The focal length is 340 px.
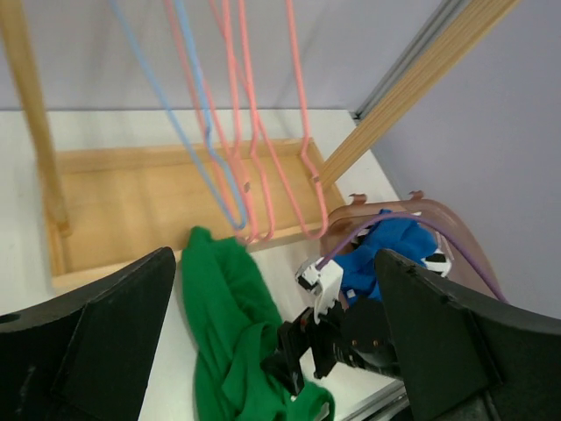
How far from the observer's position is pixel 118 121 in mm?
712

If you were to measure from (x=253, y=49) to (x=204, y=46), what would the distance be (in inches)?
4.30

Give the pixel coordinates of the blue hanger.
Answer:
(235, 210)

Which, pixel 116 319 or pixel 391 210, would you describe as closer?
pixel 116 319

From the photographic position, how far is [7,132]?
23.91 inches

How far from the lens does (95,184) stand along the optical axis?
2.029 ft

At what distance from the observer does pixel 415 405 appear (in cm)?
10.9

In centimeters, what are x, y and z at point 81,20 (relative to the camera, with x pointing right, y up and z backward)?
(-32.0, 30.8, -53.8)

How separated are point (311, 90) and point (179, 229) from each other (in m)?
0.533

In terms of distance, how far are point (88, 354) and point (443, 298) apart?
9.1 cm

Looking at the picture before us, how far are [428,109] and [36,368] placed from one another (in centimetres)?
100.3

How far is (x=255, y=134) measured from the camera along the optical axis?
29.61 inches

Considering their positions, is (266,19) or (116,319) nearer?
(116,319)

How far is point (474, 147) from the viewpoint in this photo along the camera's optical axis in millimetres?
823

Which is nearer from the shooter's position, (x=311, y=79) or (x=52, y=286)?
(x=52, y=286)

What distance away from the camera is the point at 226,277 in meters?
0.596

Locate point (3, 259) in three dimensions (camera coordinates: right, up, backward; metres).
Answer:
(-0.419, -0.068, -0.508)

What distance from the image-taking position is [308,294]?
26.89 inches
